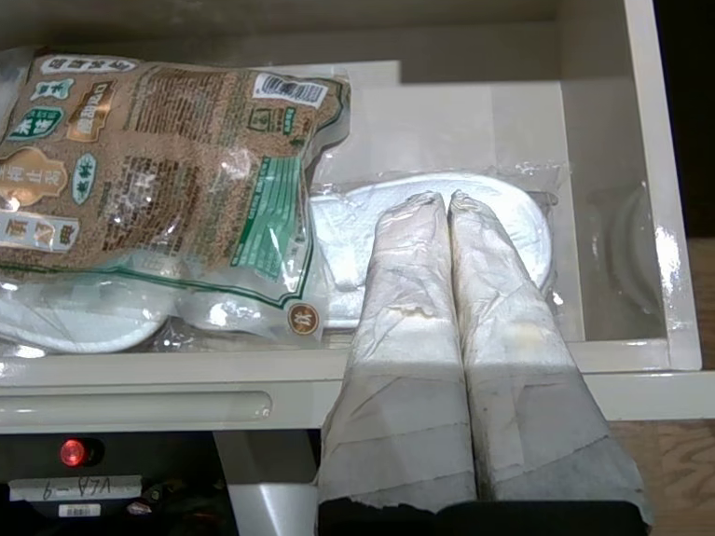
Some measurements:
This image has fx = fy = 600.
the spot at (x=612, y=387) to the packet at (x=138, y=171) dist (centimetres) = 34.6
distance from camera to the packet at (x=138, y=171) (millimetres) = 439
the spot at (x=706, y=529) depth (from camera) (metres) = 0.790
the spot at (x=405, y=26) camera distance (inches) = 19.6
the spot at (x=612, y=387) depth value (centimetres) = 29.9
